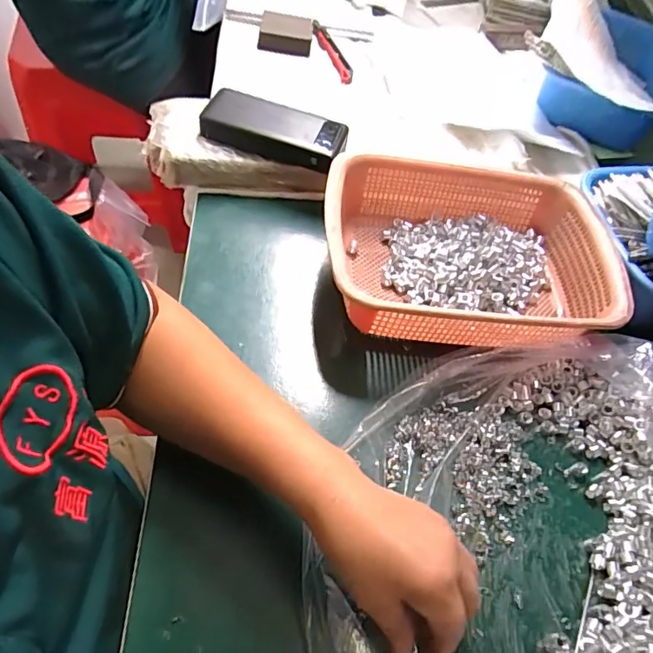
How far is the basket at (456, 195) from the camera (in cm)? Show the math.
Edges: (325, 239), (626, 273)
Real size ≈ 31.0 cm
Size in pixels = √((626 − 325)² + (273 − 239)²) = 303 px
Focal length ≈ 490 px
Depth = focal length × real size ÷ size in pixels = 490 × 31.0 ÷ 303 = 50.1 cm
